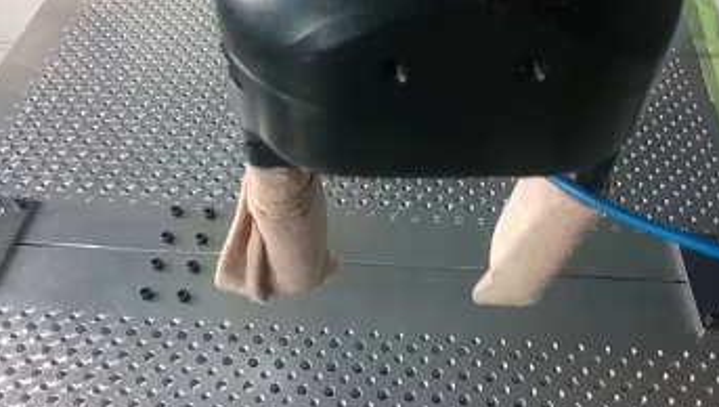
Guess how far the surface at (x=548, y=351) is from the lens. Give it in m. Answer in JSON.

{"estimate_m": 0.484}

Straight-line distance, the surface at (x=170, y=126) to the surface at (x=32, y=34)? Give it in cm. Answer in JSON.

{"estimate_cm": 24.7}

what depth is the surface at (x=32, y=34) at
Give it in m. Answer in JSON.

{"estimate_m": 0.768}

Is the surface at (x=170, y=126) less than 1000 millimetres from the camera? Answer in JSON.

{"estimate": true}

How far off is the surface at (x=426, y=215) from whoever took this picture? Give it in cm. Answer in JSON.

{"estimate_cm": 57.8}

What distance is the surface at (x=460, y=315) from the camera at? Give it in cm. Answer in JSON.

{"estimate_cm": 50.7}

